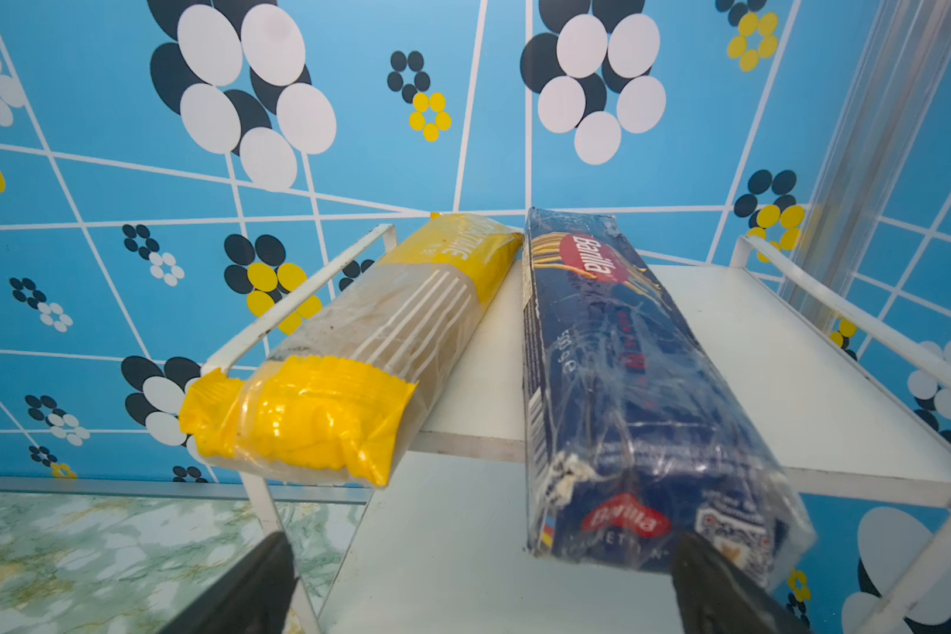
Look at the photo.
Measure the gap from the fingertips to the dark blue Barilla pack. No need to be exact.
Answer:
47 millimeters
